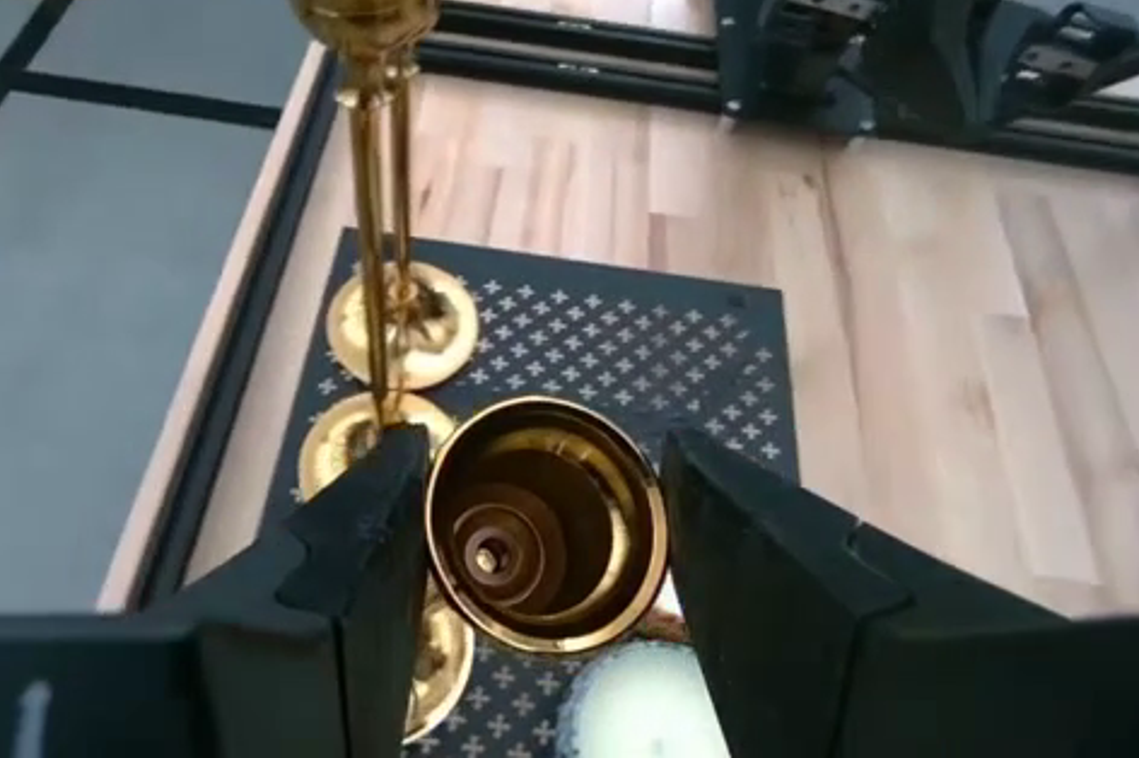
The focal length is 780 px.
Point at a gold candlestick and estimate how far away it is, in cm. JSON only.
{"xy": [546, 529], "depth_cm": 11.3}
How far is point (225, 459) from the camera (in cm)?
45.3
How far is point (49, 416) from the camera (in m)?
1.36
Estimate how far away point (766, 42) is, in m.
0.66
